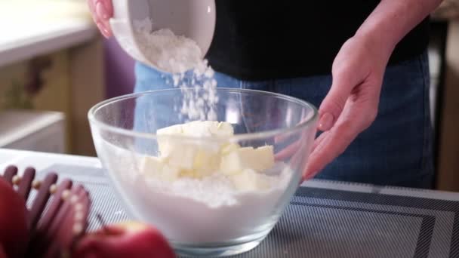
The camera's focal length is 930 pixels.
The bowl rim @ (201, 139) and the spot at (279, 102): how much farther off is the second one in metres? Roughly is fine.
~0.18 meters.
Is the spot at (139, 212) more distant from the camera than 0.6 meters? True or false?
True.
How far from the camera would you say the spot at (379, 201) is in metres? Roughly is fine.
~1.05 meters.
What's the range from the camera to the spot at (328, 27) in metres? Roughly is fine.
~1.29 meters.
Taking depth into account, what's the distance between the bowl rim @ (201, 139) and the spot at (139, 212) in metres? Roughly is fine.
~0.11 meters.
Now find how far the spot at (279, 102) is from the spot at (379, 201). Answer in metres. Roughly is fine.
~0.16 meters.
